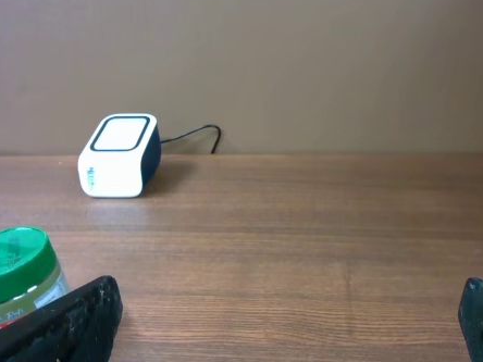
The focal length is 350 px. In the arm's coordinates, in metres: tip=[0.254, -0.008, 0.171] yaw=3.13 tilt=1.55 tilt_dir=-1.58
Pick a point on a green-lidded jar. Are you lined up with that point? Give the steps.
Green-lidded jar: at (4, 275)
Spot straight below the gripper: below the picture
Error right in the picture ≈ -0.205 m
Error up in the picture ≈ 0.118 m
Picture right, in the arm's axes = (cos(yaw), sin(yaw)) = (cos(3.13), sin(3.13)) = (-1.000, 0.012)
Picture up, in the arm's axes = (-sin(yaw), cos(yaw)) = (-0.012, -1.000)
Move = error right × picture right + error up × picture up = -0.205 × (-1.000, 0.012) + 0.118 × (-0.012, -1.000) = (0.204, -0.120) m
New position = tip + move = (0.254, -0.008) + (0.204, -0.120) = (0.458, -0.128) m
Length of the move = √(0.204² + (-0.120)²) = 0.237 m
Lined up (within 0.02 m)? 0.237 ≥ 0.02, so no
